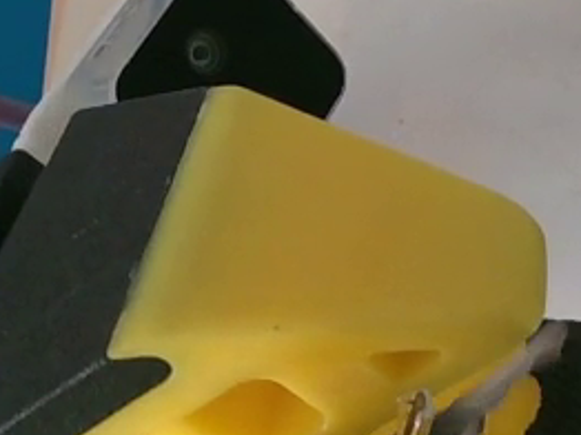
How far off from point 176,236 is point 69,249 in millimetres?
18

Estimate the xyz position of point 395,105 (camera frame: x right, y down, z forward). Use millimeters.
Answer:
(57, -60, 468)

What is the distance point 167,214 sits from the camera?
8.4cm

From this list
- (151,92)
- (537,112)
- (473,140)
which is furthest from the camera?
(473,140)

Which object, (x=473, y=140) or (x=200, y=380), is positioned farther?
(x=473, y=140)

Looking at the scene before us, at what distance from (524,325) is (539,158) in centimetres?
29.5

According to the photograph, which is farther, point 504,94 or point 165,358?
point 504,94

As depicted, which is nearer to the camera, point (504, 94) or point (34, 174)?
point (34, 174)

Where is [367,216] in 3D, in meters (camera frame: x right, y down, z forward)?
(0.007, 0.000, 0.084)

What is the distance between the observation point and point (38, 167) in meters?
0.140

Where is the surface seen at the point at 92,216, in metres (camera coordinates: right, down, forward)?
(-0.021, 0.000, 0.095)

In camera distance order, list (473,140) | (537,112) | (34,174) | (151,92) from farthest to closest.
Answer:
(473,140)
(537,112)
(151,92)
(34,174)

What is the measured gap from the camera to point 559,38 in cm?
35.6

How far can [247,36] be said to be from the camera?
0.567 ft

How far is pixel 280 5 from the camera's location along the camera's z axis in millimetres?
176

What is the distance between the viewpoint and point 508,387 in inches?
4.23

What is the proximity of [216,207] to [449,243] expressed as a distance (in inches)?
0.88

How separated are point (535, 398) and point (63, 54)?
631 mm

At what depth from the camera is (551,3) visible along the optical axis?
36.3cm

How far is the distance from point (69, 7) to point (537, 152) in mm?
442

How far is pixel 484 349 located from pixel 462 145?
0.340 m

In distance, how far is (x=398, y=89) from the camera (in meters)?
0.466

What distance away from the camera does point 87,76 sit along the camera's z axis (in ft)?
0.540
